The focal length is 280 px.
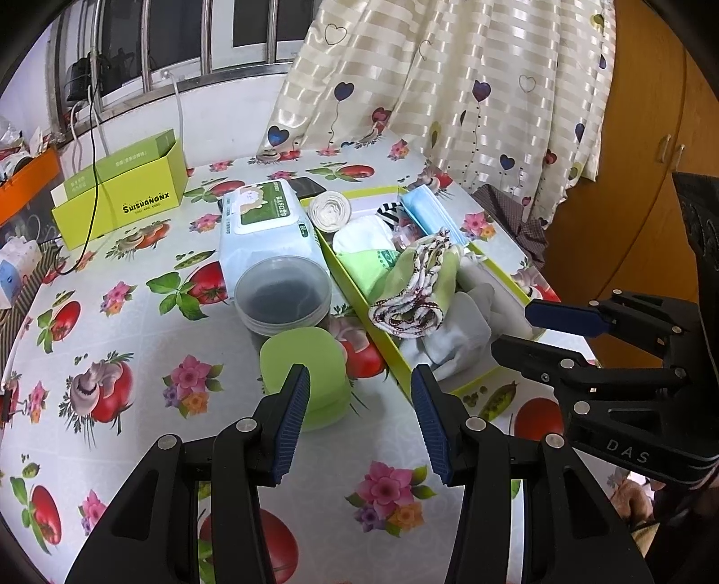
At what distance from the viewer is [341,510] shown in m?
0.14

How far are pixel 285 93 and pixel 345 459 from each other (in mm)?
615

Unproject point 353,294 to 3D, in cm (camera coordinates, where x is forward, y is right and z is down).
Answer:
(24.2, -0.4, -0.6)

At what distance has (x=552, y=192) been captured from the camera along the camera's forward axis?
68.7cm

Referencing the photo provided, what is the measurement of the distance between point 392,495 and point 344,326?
146mm

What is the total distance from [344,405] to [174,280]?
0.24m

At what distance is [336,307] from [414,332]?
0.09 metres

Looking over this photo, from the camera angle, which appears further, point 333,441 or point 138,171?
point 138,171

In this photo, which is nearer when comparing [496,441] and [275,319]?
[496,441]

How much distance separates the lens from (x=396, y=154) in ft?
1.63

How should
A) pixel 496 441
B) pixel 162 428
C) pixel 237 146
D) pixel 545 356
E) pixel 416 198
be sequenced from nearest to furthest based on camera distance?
pixel 496 441 < pixel 545 356 < pixel 162 428 < pixel 416 198 < pixel 237 146

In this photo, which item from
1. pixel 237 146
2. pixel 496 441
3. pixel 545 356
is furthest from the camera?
pixel 237 146

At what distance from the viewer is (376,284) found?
0.820 ft

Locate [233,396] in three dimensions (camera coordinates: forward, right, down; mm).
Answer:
(189, -96, 73)

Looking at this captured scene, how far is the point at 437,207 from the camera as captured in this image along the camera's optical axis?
0.899 feet

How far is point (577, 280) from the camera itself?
0.76 meters

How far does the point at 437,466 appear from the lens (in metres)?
0.07

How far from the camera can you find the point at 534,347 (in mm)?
117

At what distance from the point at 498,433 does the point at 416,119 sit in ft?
2.27

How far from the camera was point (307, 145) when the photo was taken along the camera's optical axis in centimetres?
54.8

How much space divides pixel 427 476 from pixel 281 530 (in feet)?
0.35

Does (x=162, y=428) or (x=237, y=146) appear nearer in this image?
(x=162, y=428)

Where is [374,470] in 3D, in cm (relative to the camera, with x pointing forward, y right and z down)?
(16.4, 1.2, 11.5)
